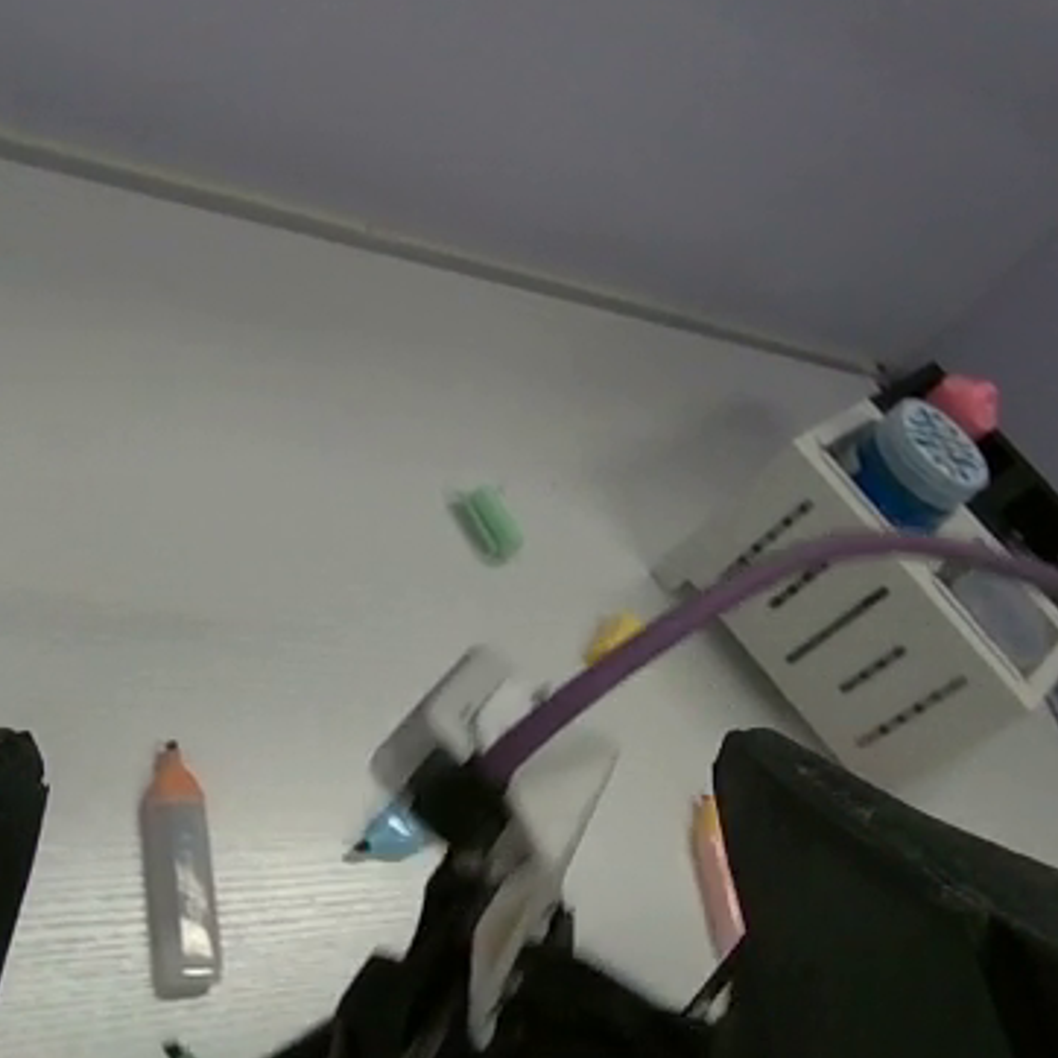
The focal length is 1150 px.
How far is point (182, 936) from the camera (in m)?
0.435
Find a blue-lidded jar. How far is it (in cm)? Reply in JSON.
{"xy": [922, 469], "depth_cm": 59.5}
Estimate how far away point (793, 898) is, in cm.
12.1
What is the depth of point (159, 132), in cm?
69.2
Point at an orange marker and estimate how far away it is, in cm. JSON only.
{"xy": [714, 922], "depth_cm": 57.3}
